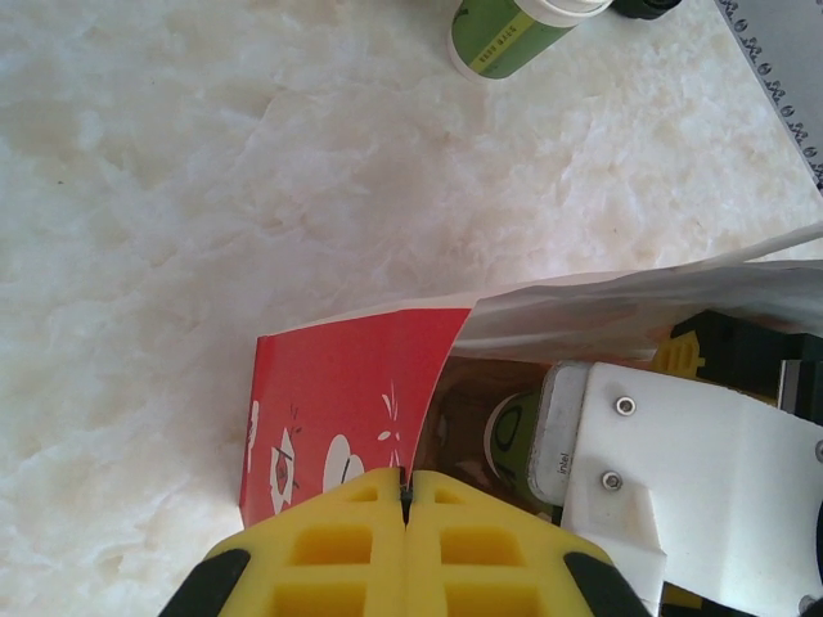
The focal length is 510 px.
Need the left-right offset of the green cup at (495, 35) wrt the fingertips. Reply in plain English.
The horizontal offset in the image from the tool tip to the green cup at (495, 35) is 62 mm to the right.

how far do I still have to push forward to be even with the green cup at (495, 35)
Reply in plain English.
Only counting the approach direction, the green cup at (495, 35) is forward of the fingertip plane by 337 mm.

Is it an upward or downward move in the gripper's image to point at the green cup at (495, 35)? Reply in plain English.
Pointing the TCP at the green cup at (495, 35) means moving it in the image up.

